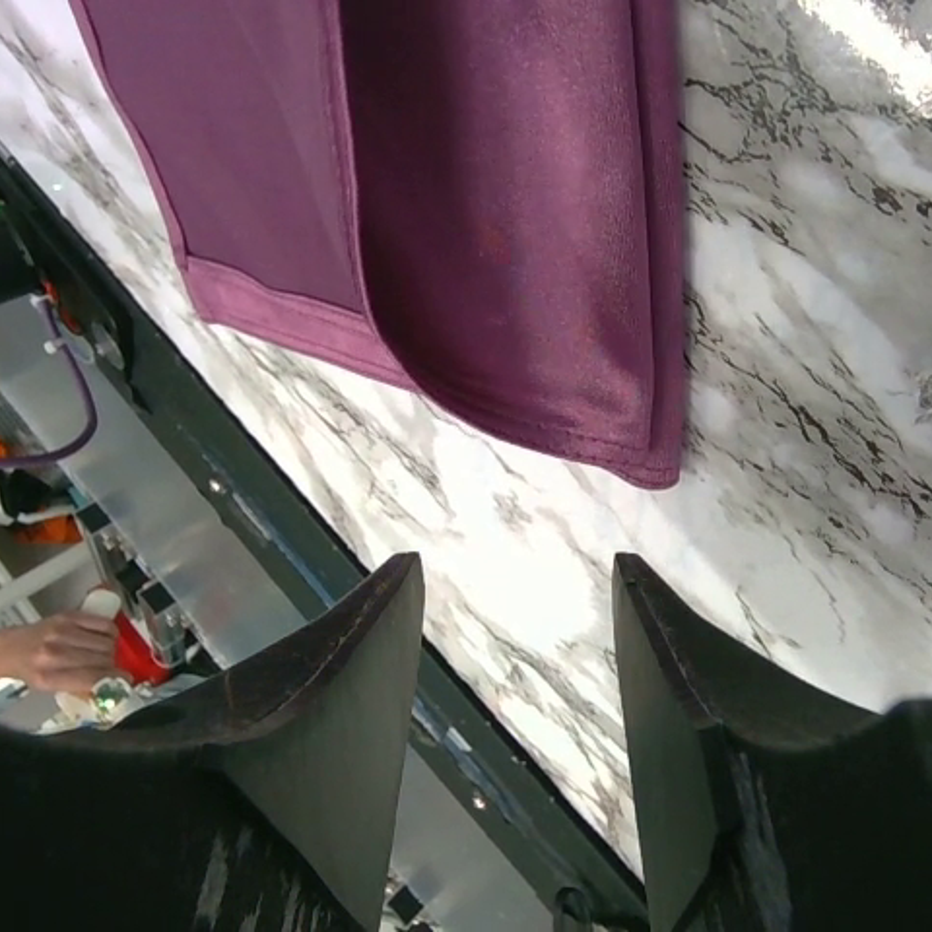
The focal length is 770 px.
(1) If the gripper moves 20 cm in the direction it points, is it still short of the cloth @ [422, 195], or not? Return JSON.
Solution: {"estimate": false}
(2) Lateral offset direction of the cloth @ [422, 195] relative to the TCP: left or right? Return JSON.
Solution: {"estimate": "left"}
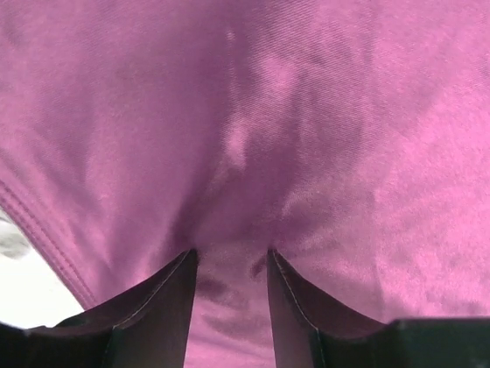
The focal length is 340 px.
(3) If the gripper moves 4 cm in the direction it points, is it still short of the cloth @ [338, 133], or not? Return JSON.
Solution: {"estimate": false}
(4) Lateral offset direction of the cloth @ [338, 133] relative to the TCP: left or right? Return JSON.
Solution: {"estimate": "right"}
